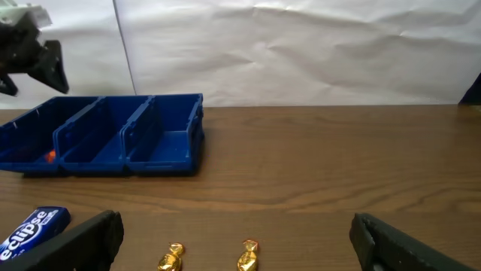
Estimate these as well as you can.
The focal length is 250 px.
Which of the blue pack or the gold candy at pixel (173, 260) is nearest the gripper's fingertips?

The gold candy

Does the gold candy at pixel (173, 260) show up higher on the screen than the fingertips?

No

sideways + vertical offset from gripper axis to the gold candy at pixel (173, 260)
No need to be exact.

Left by 0.07 meters and down by 0.16 meters

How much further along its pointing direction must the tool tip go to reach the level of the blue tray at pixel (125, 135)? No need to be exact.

0.24 meters

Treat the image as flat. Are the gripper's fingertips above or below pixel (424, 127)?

Below

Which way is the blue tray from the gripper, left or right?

Left

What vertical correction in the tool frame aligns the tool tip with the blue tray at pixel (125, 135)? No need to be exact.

Down by 0.09 meters

